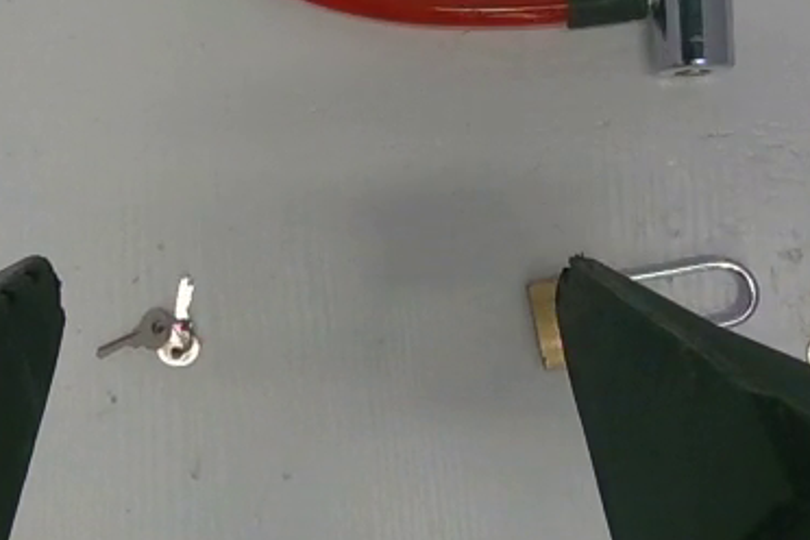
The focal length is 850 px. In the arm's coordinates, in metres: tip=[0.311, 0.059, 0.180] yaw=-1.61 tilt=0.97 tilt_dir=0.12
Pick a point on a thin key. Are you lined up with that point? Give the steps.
Thin key: pixel (153, 332)
Spot straight below the gripper: (415, 254)
Error right in the picture ≈ -0.101 m
Error up in the picture ≈ -0.031 m
Picture right, in the arm's axes = (cos(yaw), sin(yaw)) = (cos(-1.61), sin(-1.61)) = (-0.039, -0.999)
Picture up, in the arm's axes = (-sin(yaw), cos(yaw)) = (0.999, -0.039)
Move = error right · picture right + error up · picture up = -0.101 · (-0.039, -0.999) + (-0.031) · (0.999, -0.039) = (-0.027, 0.102) m
Goal = tip + move = (0.311, 0.059) + (-0.027, 0.102) = (0.284, 0.161) m
Length of the move = √((-0.027)² + 0.102²) = 0.106 m
Lined up (within 0.02 m)? 0.106 ≥ 0.02, so no
